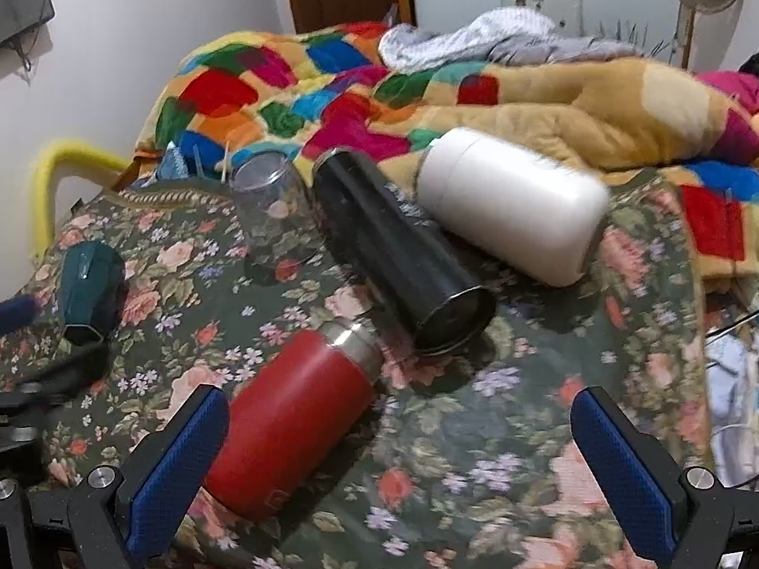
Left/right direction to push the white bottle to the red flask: left.
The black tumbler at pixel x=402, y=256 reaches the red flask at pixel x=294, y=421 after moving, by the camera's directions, 0.056 meters to the left, 0.088 meters down and 0.058 meters back.
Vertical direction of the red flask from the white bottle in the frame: down
